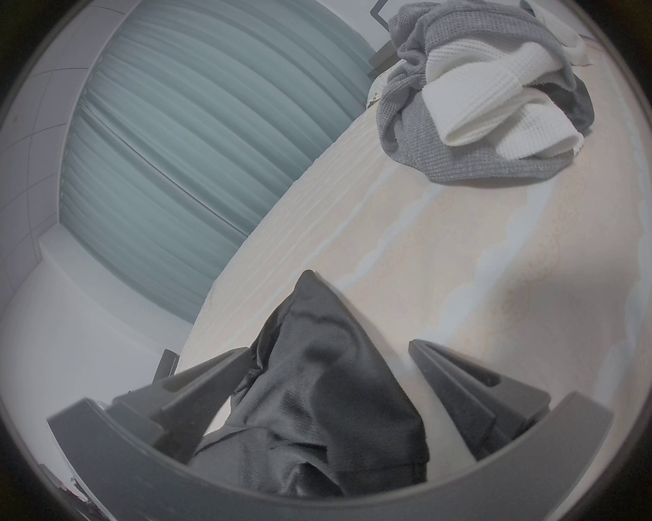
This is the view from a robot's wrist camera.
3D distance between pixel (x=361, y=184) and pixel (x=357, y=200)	3.8 cm
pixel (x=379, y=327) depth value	9.5 cm
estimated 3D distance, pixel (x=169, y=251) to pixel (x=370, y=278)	195.5 cm
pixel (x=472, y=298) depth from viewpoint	6.6 cm
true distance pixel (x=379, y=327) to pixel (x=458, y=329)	4.3 cm
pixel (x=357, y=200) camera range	20.8 cm
